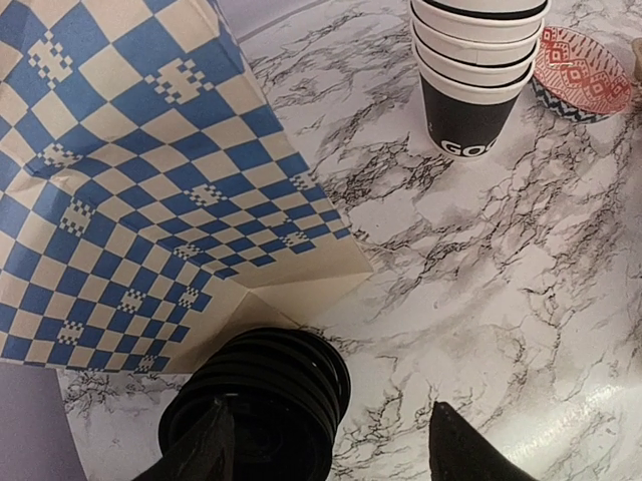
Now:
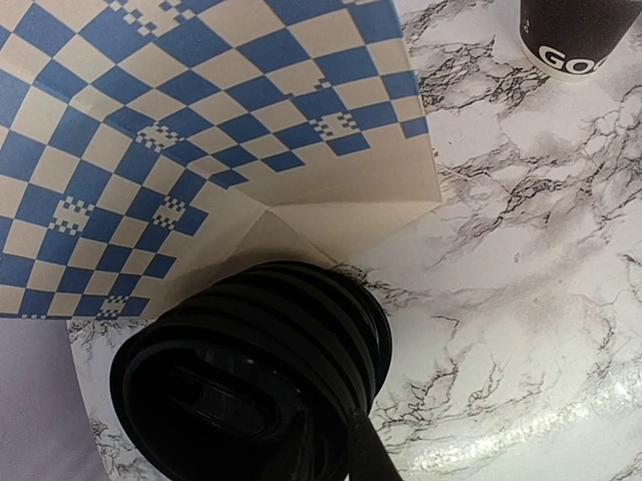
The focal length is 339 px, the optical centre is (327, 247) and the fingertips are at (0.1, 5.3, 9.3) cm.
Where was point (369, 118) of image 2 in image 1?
[314, 232]
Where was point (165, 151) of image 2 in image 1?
[189, 259]
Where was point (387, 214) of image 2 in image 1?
[334, 286]
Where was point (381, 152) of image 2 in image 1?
[323, 248]
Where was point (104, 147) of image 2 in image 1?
[155, 258]
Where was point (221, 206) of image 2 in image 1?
[220, 291]
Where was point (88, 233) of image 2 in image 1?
[140, 312]
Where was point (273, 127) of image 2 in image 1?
[258, 242]
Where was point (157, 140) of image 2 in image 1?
[186, 252]
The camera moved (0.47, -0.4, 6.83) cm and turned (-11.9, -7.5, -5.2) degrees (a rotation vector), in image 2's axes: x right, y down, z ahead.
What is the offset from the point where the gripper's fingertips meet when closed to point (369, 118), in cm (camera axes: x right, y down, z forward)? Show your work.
Match in image 1: (314, 232)
Lens distortion: too large to triangulate
Depth ≈ 8.7 cm
Right of the camera ≈ 1.1 cm
Down from the camera ≈ -3.5 cm
From the fingertips = (right, down, depth) - fingertips = (1.1, -3.5, 8.7) - (0.1, 5.3, 9.3) = (1.0, -8.8, -0.6) cm
Between the fingers? no
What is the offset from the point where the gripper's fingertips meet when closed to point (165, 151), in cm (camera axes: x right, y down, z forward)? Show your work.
Match in image 1: (189, 259)
Lens distortion: too large to triangulate
Depth ≈ 9.2 cm
Right of the camera ≈ -4.9 cm
Down from the camera ≈ -2.9 cm
From the fingertips = (right, down, depth) - fingertips = (-4.9, -2.9, 9.2) - (0.1, 5.3, 9.3) = (-5.0, -8.2, -0.1) cm
Between the fingers? no
